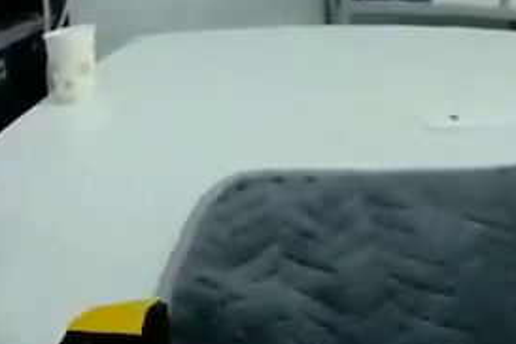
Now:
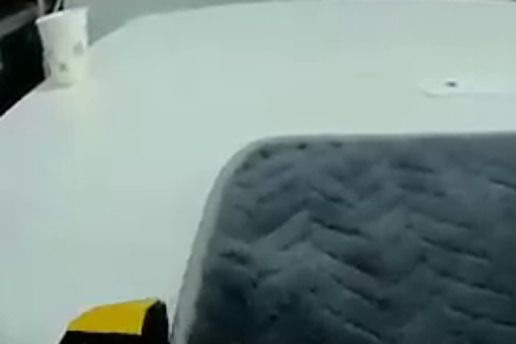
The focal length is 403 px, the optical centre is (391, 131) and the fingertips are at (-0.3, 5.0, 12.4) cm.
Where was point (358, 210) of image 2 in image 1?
[328, 246]
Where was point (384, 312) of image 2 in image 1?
out of view
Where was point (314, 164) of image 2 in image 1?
[288, 198]
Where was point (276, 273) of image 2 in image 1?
[245, 298]
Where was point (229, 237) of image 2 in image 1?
[201, 264]
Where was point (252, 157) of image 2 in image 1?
[229, 190]
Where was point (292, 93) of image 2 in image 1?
[291, 122]
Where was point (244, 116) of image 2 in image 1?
[243, 143]
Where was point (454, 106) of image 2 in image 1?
[435, 140]
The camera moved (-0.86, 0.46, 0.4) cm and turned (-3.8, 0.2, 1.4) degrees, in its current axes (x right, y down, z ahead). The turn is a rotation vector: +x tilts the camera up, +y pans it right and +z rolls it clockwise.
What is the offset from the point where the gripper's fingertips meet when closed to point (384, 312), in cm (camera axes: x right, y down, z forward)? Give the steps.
Same point in image 1: out of view, so can't triangulate
Depth by eye ≈ 13.0 cm
Right of the camera ≈ -0.3 cm
Down from the camera ≈ 6.3 cm
Offset = (right, down, depth) - fingertips = (-0.3, 6.3, 13.0) - (-0.3, 5.0, 12.4) = (0.0, 1.3, 0.6) cm
Between the fingers? maybe
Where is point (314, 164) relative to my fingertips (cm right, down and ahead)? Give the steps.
Same point in image 1: (288, 198)
Lens distortion: too large to triangulate
Depth by eye ≈ 21.4 cm
Right of the camera = (x - centre x) * depth / focal length = (314 - 391) * 21.4 / 403 = -4.1 cm
Down from the camera = (y - centre y) * depth / focal length = (164 - 131) * 21.4 / 403 = 1.8 cm
Offset = (right, down, depth) - fingertips = (-4.1, 1.8, 21.4) - (-0.3, 5.0, 12.4) = (-3.8, -3.2, 9.0) cm
Between the fingers? no
